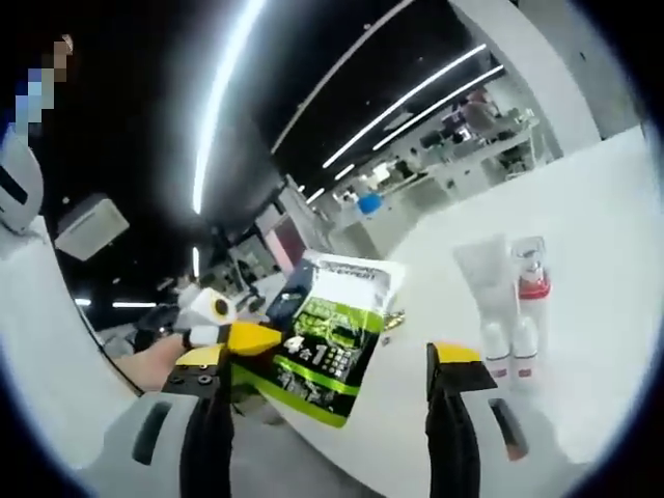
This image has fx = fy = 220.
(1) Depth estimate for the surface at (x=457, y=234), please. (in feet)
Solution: The surface at (x=457, y=234) sits 2.2 feet from the camera.
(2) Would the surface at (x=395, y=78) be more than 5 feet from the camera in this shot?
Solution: yes
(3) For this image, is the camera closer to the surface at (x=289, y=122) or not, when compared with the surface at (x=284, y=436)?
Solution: no
